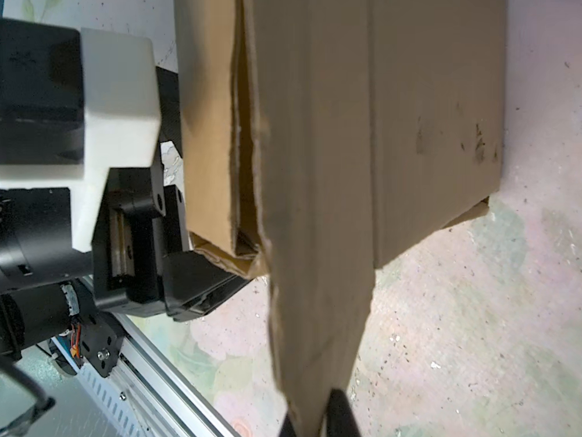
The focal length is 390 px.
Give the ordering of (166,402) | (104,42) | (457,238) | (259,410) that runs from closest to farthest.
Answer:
(104,42), (457,238), (259,410), (166,402)

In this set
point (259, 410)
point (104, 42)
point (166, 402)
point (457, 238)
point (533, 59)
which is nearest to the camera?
point (104, 42)

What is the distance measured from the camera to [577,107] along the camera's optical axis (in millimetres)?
209

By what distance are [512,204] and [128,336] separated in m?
0.424

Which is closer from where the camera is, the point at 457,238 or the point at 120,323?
the point at 457,238

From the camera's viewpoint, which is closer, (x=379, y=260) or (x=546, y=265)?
(x=379, y=260)

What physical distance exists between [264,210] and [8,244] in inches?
6.61

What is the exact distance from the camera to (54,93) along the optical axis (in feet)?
0.349

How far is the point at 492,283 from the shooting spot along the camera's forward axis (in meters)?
0.250

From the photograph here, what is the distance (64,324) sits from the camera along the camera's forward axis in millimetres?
496

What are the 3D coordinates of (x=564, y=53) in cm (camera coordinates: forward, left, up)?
(20.8, -15.5, 8.8)

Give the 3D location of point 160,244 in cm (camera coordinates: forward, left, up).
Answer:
(20.7, 6.6, -1.2)

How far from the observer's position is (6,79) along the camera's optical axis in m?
0.103

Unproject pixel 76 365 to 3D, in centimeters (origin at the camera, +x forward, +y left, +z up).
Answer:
(53.1, 27.0, -17.1)

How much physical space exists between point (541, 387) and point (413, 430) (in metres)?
0.097

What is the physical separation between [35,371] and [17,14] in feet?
1.495

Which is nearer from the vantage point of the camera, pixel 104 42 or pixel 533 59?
pixel 104 42

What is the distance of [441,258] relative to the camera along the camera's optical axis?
26.5 cm

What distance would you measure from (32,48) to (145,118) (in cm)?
3.3

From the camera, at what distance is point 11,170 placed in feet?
0.399

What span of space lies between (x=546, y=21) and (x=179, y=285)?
23.7cm

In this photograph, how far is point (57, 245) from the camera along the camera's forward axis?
19.0 centimetres

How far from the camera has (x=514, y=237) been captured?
0.239 meters
